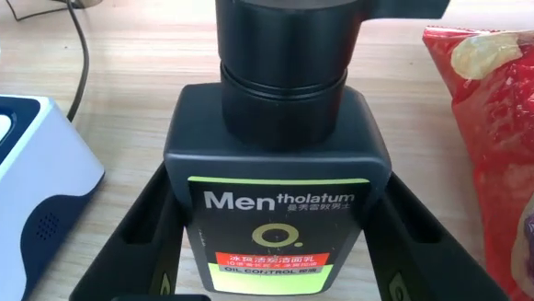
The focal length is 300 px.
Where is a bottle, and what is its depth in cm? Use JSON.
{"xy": [276, 156], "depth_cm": 8.3}
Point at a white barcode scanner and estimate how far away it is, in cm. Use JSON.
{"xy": [31, 169], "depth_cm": 14.6}
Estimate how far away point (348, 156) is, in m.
0.083
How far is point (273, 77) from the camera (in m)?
0.070
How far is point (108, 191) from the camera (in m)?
0.213
